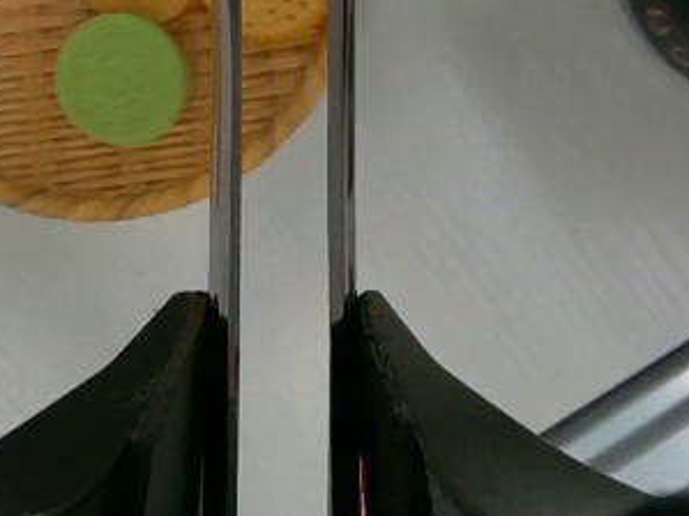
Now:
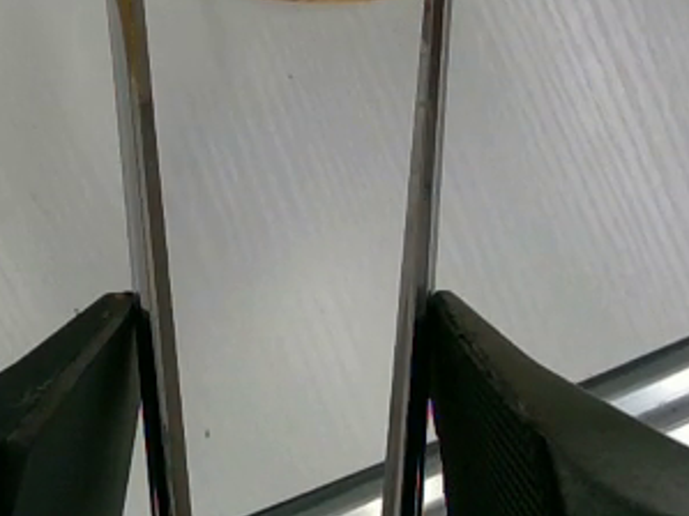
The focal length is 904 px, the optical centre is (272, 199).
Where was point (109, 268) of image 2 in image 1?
hidden
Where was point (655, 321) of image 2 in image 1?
hidden
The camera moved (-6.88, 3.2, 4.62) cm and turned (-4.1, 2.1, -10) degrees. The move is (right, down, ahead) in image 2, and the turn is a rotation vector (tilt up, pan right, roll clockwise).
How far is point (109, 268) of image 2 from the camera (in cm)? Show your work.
In image 1: hidden, so can't triangulate
Depth by eye ≈ 29.4 cm
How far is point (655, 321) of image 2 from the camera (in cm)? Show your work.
In image 1: hidden, so can't triangulate
Depth by eye ≈ 29.9 cm
